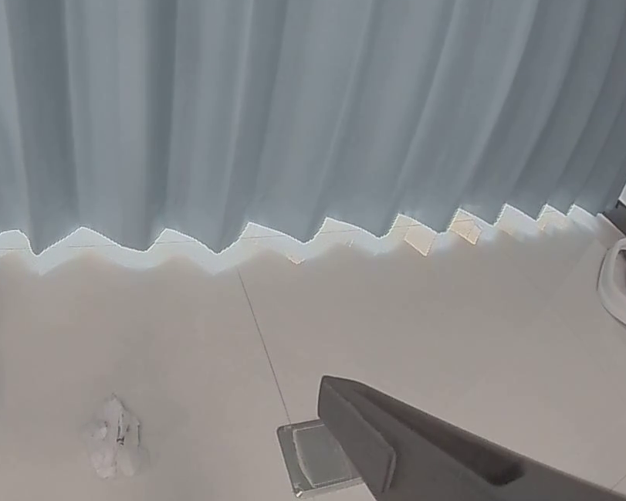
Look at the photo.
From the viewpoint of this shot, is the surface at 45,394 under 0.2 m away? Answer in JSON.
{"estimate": false}
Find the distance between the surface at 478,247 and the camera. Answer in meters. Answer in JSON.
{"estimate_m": 1.087}
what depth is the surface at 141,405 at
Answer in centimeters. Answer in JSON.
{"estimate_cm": 55.0}
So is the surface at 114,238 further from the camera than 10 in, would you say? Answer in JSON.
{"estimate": true}
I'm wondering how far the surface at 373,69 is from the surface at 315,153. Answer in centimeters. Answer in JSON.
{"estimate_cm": 18.9}
